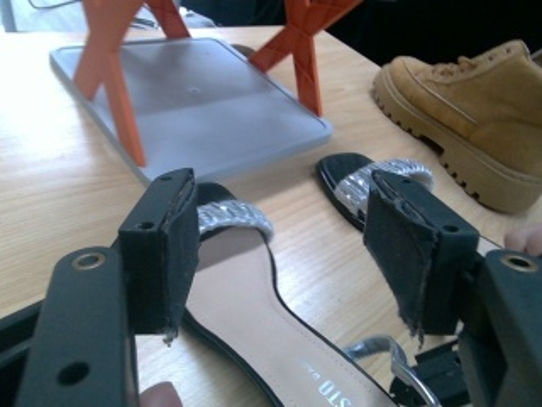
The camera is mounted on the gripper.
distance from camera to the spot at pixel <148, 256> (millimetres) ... 77
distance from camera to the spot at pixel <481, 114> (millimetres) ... 412
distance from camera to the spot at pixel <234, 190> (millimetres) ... 335
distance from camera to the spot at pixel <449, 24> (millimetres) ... 1260
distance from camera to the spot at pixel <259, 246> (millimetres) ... 280
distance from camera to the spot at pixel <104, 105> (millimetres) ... 352
